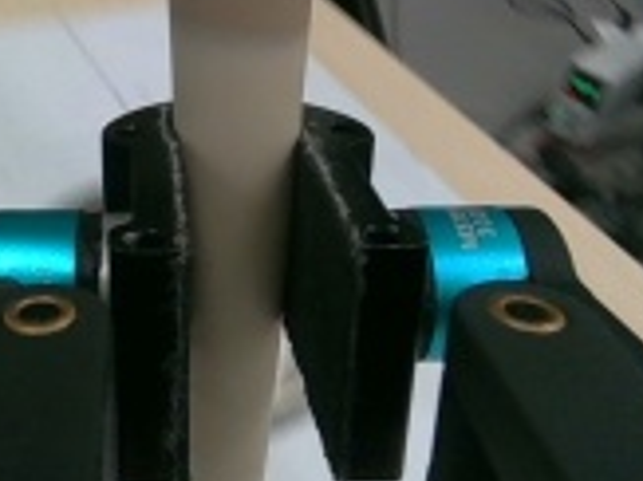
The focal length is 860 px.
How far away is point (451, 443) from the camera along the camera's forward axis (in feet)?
0.250

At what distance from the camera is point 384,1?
210.6 cm

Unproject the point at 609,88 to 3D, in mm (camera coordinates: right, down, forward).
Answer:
(514, -283, 1686)

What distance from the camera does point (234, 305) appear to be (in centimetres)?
9.9

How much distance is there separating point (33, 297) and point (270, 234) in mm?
34

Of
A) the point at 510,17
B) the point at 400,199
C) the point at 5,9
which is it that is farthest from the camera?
the point at 510,17

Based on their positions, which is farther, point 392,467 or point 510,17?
point 510,17

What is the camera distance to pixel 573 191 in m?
1.641

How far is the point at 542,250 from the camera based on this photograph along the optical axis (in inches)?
3.36

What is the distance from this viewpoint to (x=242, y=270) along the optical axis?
0.097 m

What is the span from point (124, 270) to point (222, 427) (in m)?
0.042

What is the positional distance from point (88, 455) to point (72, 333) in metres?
0.014

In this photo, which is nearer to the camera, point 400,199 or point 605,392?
point 605,392

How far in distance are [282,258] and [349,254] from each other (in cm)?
2.0

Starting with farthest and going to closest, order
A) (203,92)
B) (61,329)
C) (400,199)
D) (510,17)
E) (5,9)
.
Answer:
(510,17) → (5,9) → (400,199) → (203,92) → (61,329)

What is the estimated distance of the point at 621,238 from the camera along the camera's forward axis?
5.136ft

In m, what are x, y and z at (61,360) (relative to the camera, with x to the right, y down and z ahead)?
(-0.019, 0.009, 0.061)

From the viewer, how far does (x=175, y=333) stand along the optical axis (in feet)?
0.257

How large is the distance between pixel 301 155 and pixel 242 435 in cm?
4.0

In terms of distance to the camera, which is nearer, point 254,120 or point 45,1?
point 254,120

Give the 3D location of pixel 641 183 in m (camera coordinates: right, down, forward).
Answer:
(0.562, -0.110, 1.696)

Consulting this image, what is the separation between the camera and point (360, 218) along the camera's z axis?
0.082 meters
